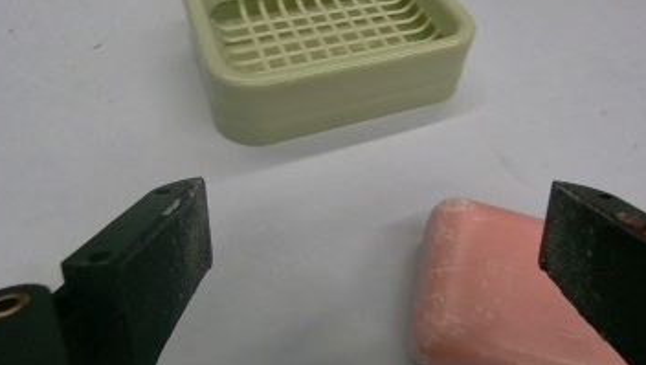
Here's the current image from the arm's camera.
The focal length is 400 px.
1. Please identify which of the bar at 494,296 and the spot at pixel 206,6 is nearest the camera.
the bar at 494,296
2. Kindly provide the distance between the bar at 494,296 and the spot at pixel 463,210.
2.8 cm
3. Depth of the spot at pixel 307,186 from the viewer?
16.3 cm
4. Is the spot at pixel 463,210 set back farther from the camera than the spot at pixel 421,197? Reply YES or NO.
NO
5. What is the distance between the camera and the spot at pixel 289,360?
12.7 cm
